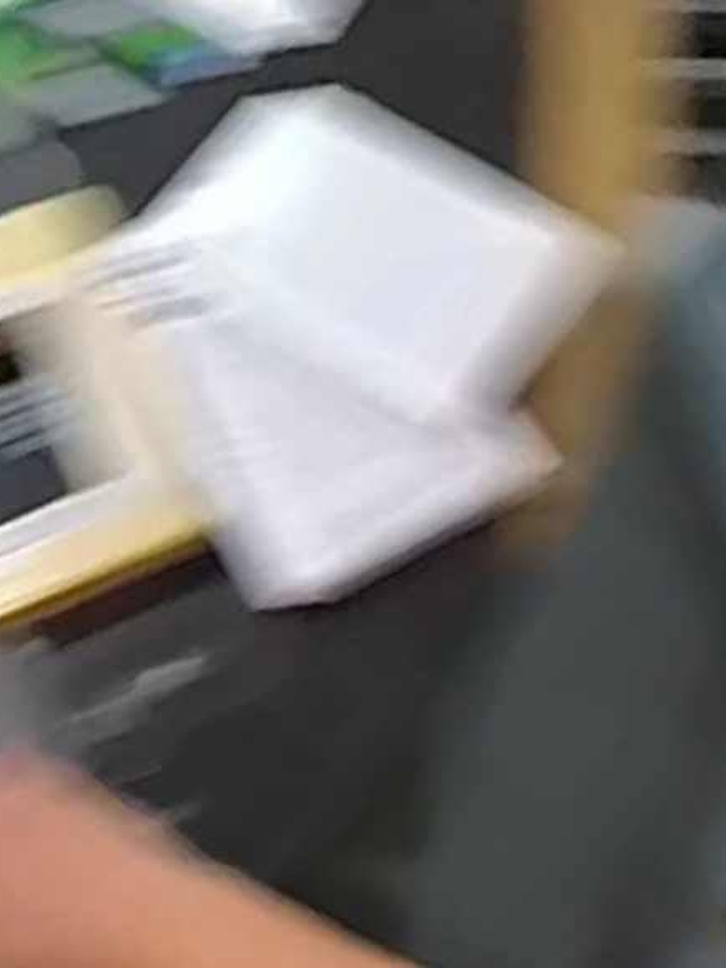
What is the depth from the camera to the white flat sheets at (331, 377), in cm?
61.0
